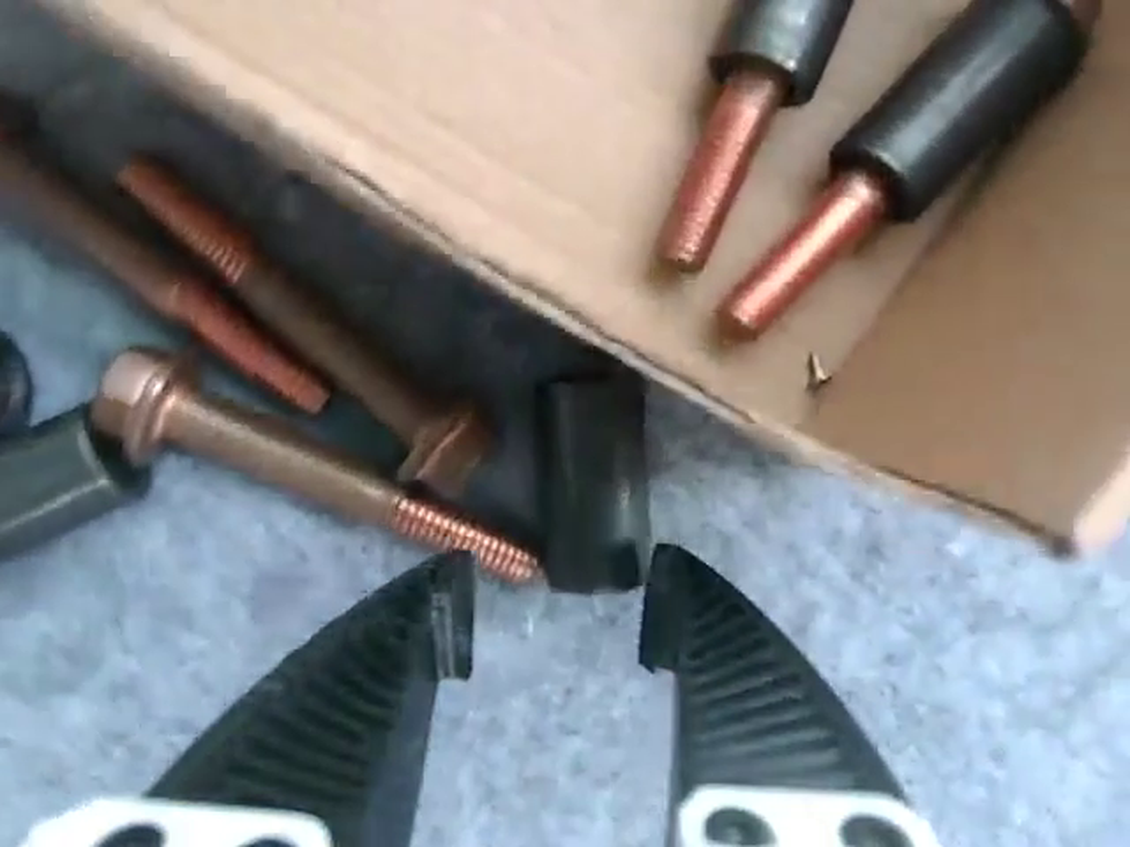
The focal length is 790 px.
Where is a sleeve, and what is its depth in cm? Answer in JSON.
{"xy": [594, 486], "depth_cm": 12.6}
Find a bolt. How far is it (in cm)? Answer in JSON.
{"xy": [283, 450], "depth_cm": 13.0}
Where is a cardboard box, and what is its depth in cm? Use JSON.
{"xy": [391, 122], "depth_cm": 13.3}
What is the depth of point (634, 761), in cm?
14.5
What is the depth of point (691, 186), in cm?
12.8
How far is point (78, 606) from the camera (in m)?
0.14
